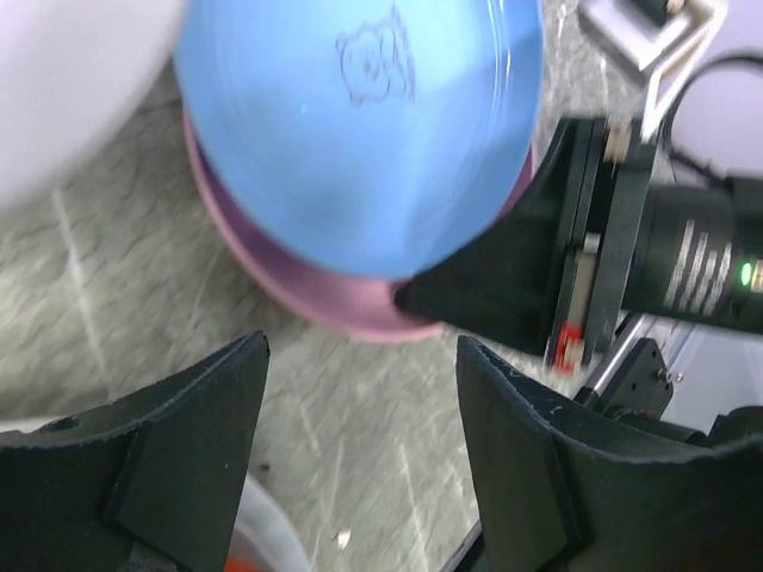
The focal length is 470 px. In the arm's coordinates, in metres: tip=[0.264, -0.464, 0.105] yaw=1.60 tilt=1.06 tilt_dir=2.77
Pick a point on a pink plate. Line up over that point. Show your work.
Pink plate: pixel (355, 306)
Going straight down, the gripper lands at: (263, 332)
Error right in the image ~ 0.040 m
Error up in the image ~ 0.013 m
Image right, in the arm's axes = (cos(yaw), sin(yaw)) = (cos(1.60), sin(1.60)) = (-0.029, 1.000)
Image up, in the arm's axes = (-sin(yaw), cos(yaw)) = (-1.000, -0.029)
Move = error right * image right + error up * image up = 0.040 * (-0.029, 1.000) + 0.013 * (-1.000, -0.029) = (-0.014, 0.040) m
New position = tip + move = (0.264, -0.464) + (-0.014, 0.040) = (0.250, -0.424) m
Length of the move = sqrt((-0.014)**2 + 0.040**2) = 0.042 m
Lined up to begin with (within 0.02 m)? 0.042 >= 0.02, so no
